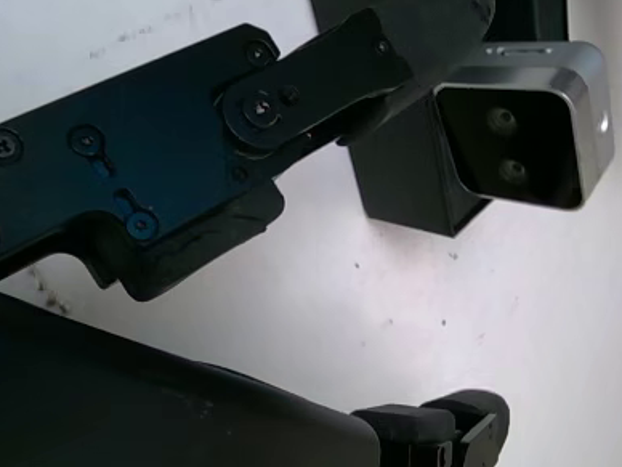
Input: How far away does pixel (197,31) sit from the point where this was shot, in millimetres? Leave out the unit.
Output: 168
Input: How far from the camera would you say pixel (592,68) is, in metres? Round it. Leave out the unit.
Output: 0.16
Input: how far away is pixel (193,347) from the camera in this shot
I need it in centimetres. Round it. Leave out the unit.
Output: 19
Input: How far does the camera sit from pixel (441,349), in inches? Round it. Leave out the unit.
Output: 11
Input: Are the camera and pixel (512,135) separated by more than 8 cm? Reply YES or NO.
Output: YES
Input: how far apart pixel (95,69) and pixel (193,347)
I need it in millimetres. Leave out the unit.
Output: 82
